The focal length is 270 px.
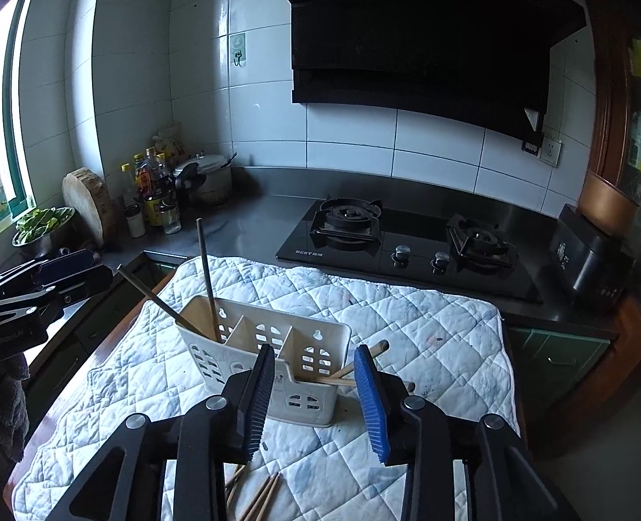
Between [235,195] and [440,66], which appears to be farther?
[235,195]

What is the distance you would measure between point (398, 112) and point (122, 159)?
1039 mm

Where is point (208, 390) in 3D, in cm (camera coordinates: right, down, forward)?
(-16.3, 18.7, 34.2)

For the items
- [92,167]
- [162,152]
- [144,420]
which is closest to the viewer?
[144,420]

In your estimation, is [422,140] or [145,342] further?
[422,140]

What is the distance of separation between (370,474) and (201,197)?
100.0 cm

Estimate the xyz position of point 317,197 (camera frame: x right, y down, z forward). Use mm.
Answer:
(-12, -247, 1059)

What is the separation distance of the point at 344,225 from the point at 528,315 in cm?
56.9

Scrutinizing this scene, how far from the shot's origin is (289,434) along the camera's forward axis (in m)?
0.298

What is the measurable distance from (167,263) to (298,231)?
410 mm

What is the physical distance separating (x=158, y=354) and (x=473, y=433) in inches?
18.93

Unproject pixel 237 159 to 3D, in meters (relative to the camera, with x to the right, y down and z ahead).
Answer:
(-0.350, -0.435, 1.080)

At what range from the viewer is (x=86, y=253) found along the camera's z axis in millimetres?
175

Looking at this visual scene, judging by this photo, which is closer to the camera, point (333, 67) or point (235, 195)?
point (333, 67)

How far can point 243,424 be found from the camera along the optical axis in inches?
2.79

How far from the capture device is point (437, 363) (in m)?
0.396

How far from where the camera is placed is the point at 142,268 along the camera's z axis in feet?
2.405

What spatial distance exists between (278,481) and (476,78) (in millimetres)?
1086

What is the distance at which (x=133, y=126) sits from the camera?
2.673 ft

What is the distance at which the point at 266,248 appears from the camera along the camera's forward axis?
73.2 centimetres

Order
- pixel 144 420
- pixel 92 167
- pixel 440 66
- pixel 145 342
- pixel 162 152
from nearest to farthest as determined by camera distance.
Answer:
pixel 144 420 → pixel 145 342 → pixel 440 66 → pixel 92 167 → pixel 162 152

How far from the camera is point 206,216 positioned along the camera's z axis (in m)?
0.923

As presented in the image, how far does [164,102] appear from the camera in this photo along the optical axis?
93.5 cm
